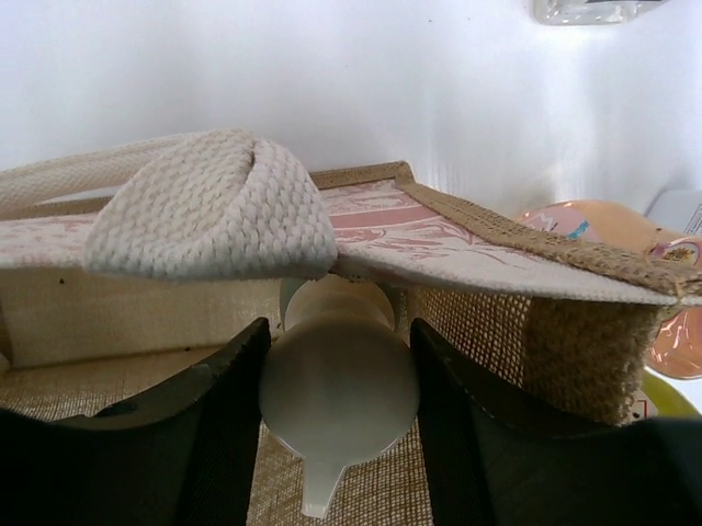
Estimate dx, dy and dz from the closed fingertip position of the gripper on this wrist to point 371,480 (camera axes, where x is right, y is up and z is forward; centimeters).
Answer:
(1.4, -8.6, 6.3)

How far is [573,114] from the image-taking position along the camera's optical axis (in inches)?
12.60

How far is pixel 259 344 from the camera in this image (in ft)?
0.41

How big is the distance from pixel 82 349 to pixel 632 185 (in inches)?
17.51

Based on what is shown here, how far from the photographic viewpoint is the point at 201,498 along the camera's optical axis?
0.08 m

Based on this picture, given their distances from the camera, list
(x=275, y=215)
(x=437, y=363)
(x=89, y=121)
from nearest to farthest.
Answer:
(x=275, y=215), (x=437, y=363), (x=89, y=121)

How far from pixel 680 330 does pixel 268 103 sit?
0.890 feet

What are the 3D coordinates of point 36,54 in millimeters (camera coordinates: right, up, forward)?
(-212, 143, 286)

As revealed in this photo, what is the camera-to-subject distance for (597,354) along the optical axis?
3.16 inches

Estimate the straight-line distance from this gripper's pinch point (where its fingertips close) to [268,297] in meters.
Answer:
0.19

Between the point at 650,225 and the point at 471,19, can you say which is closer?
the point at 650,225

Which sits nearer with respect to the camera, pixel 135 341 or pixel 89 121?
pixel 89 121

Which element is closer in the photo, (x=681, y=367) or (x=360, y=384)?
(x=360, y=384)

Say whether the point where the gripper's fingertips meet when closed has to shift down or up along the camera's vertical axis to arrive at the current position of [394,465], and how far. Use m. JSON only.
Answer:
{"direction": "down", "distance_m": 0.079}

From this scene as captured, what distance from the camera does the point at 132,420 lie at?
0.07 meters

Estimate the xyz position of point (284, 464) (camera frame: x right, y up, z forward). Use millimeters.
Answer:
(-40, -119, 257)

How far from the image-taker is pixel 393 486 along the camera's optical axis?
20.4cm

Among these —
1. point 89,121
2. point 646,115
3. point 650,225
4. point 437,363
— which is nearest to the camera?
point 437,363

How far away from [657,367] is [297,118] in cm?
25.8

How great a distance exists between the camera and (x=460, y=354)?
0.11m

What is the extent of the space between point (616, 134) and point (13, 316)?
0.47 metres

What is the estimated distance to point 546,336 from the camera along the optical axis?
0.10 m

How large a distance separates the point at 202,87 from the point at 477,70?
196 millimetres

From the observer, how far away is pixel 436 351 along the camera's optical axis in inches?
4.49

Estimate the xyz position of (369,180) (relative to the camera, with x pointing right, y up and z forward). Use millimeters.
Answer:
(13, 63, 313)

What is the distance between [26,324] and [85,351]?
4.5 centimetres

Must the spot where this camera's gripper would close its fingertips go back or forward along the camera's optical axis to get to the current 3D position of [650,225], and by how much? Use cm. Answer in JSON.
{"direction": "forward", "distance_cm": 6.4}
